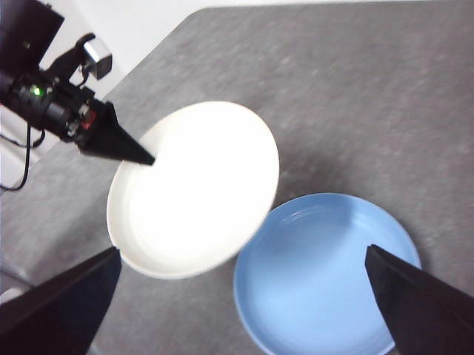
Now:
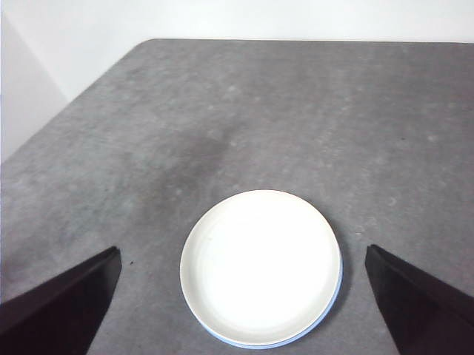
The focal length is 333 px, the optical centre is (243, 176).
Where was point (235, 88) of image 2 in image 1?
[289, 60]
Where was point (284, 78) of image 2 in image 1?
[347, 47]
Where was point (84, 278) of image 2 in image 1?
on the gripper
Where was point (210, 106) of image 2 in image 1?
[261, 82]
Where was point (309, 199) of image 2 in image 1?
[370, 194]
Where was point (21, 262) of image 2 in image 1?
[73, 241]
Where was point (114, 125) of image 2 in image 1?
[163, 103]
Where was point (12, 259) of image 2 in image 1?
[64, 237]
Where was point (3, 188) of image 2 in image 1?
[60, 166]
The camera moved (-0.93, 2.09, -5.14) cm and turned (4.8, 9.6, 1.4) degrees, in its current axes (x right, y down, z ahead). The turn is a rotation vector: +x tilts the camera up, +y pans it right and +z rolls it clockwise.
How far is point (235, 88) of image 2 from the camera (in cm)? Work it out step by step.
Same point in image 1: (289, 60)
Lens distortion: small
Corrected for the turn = (289, 60) rotated by (-4.8, -9.6, -1.4) degrees = (230, 91)
Parallax in x = 230 - 235 = -5 px, too small to triangulate
Depth ≈ 72.4 cm
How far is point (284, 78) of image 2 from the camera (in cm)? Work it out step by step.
Same point in image 1: (347, 47)
Lens distortion: small
Corrected for the turn = (347, 47) rotated by (-4.8, -9.6, -1.4) degrees = (284, 80)
Parallax in y = 80 - 78 = 2 px, too small to triangulate
Depth ≈ 70.2 cm
